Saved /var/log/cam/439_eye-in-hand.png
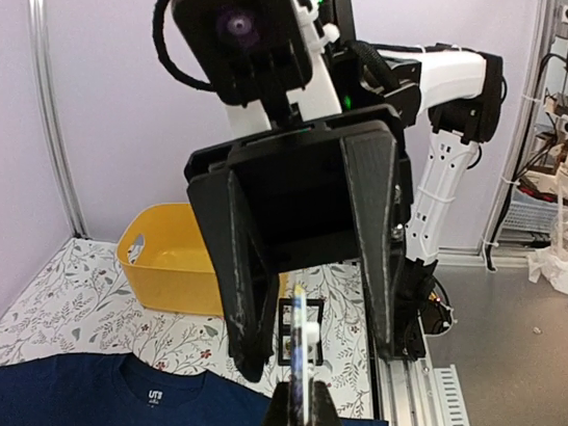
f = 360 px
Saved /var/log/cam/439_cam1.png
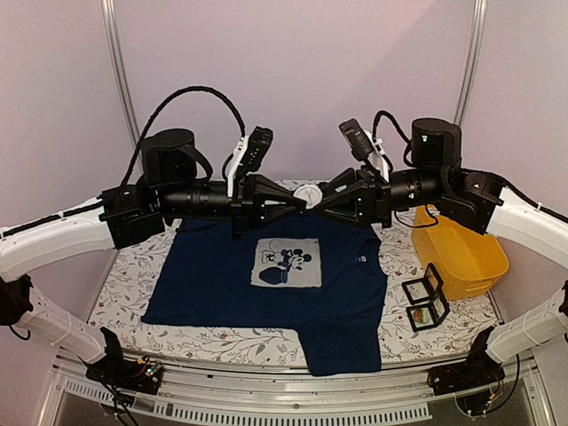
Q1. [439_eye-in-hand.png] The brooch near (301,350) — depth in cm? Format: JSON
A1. {"value_cm": 8.4}

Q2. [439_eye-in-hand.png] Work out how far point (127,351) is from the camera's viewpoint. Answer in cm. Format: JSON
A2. {"value_cm": 51.9}

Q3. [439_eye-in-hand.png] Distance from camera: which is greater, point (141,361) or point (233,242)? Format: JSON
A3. {"value": "point (141,361)"}

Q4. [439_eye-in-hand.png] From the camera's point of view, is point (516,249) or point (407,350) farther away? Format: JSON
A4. {"value": "point (516,249)"}

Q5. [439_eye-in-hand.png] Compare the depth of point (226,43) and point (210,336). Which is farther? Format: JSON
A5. {"value": "point (210,336)"}

